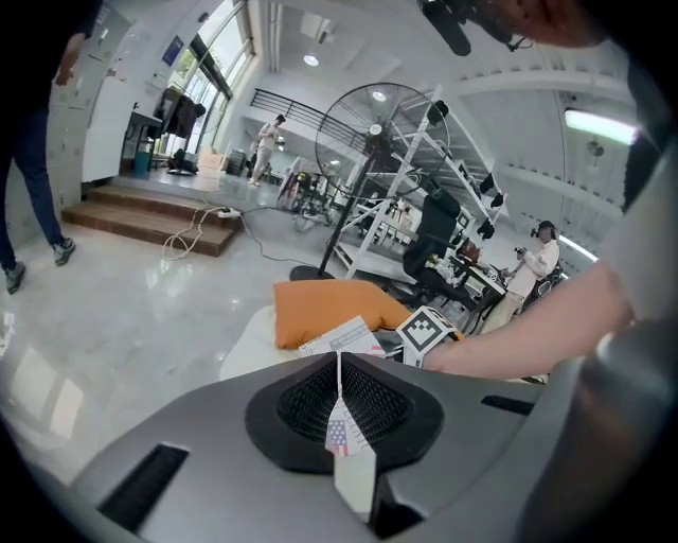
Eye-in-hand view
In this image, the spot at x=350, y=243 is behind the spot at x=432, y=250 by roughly 974 millimeters.
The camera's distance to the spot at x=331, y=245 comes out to 1100 millimeters.
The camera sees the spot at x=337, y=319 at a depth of 490 millimeters.
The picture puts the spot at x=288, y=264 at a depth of 1290 millimeters.
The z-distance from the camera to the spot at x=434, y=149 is 1049 millimeters.
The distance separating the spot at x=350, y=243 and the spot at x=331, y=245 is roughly 960 millimeters.
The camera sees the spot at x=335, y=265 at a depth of 1676 millimeters.
